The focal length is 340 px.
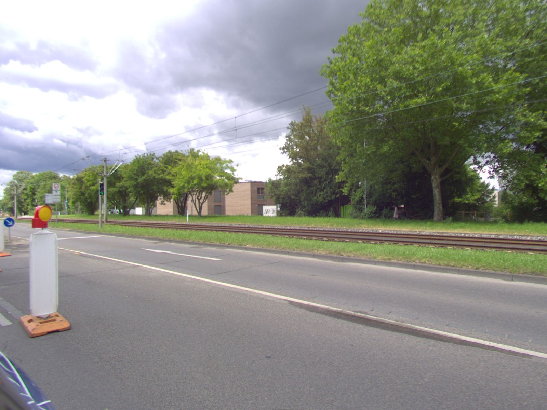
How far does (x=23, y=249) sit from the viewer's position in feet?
43.3

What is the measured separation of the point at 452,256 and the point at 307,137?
117ft

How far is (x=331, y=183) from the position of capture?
38512 millimetres

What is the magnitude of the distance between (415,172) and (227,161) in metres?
20.5

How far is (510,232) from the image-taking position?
53.1ft

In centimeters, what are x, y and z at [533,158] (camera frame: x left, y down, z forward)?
(-1552, -273, 1973)

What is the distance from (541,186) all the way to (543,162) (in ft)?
4.56

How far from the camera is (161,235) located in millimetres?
16728

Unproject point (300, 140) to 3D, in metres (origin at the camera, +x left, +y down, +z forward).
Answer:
(-3.22, -7.40, 40.41)

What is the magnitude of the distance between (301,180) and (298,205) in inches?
116

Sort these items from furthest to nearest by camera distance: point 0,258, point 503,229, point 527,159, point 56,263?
point 527,159, point 503,229, point 0,258, point 56,263

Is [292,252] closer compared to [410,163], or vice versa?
[292,252]

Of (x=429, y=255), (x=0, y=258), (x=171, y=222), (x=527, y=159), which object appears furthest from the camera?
(x=171, y=222)

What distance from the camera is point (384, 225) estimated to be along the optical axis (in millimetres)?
22318

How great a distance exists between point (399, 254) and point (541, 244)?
319 inches

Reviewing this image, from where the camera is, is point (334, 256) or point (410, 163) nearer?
point (334, 256)

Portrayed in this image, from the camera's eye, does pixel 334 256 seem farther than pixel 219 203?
No

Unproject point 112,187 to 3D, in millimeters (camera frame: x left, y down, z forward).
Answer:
(26392, -2825, 57309)

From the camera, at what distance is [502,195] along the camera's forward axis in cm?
5882

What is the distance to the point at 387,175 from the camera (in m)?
31.6

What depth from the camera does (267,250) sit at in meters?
11.4

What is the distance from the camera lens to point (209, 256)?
10966 millimetres

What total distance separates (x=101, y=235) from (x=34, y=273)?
43.1 ft
